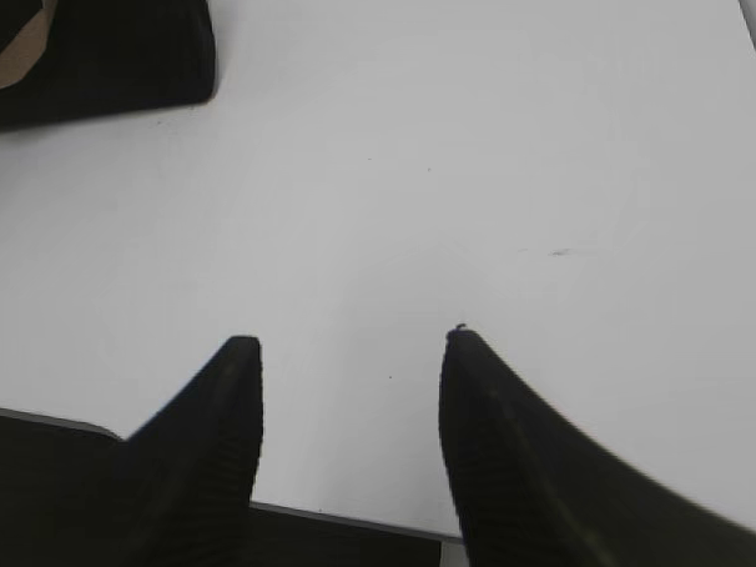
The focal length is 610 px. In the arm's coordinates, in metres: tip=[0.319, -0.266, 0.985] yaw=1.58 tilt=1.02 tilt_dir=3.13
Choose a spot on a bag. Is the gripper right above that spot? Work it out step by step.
Bag: pixel (97, 43)
Where the gripper would land: (330, 551)
Error right in the picture ≈ -0.145 m
Error up in the picture ≈ 0.269 m
Picture right, in the arm's axes = (cos(yaw), sin(yaw)) = (cos(1.58), sin(1.58)) = (-0.009, 1.000)
Picture up, in the arm's axes = (-sin(yaw), cos(yaw)) = (-1.000, -0.009)
Move = error right × picture right + error up × picture up = -0.145 × (-0.009, 1.000) + 0.269 × (-1.000, -0.009) = (-0.268, -0.147) m
New position = tip + move = (0.319, -0.266) + (-0.268, -0.147) = (0.051, -0.413) m
Length of the move = √((-0.268)² + (-0.147)²) = 0.306 m
Lined up (within 0.02 m)? 0.306 ≥ 0.02, so no
